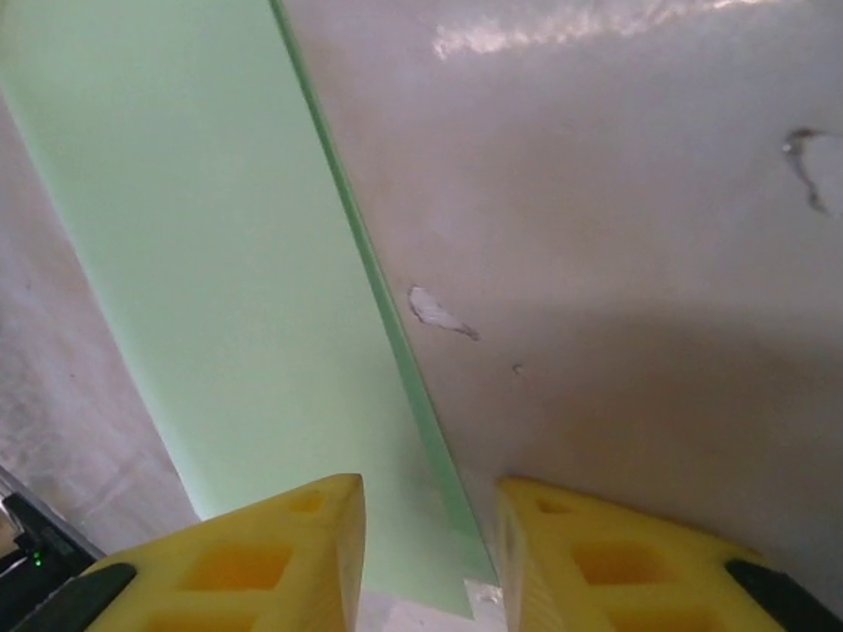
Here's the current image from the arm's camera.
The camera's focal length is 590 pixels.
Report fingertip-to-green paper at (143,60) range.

8.9 cm.

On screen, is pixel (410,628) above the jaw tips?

No.

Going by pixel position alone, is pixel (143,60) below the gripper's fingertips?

No.

